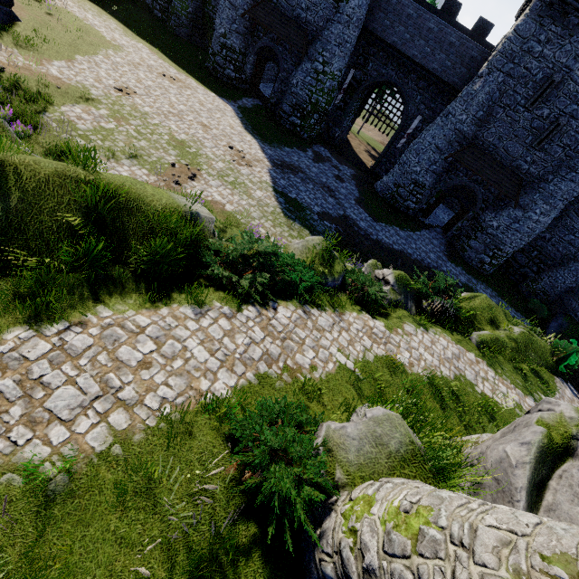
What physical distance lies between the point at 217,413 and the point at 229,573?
2114mm

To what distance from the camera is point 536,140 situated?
64.1 ft

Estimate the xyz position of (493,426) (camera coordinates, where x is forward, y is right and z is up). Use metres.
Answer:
(9.35, 6.59, -4.43)

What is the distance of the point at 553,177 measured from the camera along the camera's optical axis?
2003cm

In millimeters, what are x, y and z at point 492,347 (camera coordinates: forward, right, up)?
(12234, 8583, -2466)

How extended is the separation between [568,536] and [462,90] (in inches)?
1040

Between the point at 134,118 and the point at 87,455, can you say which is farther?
the point at 134,118

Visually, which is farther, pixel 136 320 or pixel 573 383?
pixel 573 383

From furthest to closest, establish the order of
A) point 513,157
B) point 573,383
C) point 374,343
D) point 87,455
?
point 513,157 > point 573,383 > point 374,343 > point 87,455

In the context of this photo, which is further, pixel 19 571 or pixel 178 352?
pixel 178 352

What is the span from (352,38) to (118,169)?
20.5 metres

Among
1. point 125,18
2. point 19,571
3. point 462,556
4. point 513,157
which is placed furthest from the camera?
point 125,18

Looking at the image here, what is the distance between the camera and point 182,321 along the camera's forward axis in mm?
6277

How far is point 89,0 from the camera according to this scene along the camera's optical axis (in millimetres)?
24125

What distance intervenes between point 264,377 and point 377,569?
12.1ft

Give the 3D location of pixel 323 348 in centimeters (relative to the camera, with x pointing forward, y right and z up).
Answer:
(802, 94, -164)

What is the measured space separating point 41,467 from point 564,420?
8.29 m

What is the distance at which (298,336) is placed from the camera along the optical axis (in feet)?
25.8

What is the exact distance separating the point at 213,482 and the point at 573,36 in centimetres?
2754

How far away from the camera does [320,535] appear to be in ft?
14.9

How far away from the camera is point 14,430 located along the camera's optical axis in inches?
158

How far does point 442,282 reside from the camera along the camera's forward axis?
507 inches

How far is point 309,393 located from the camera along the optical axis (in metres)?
6.63
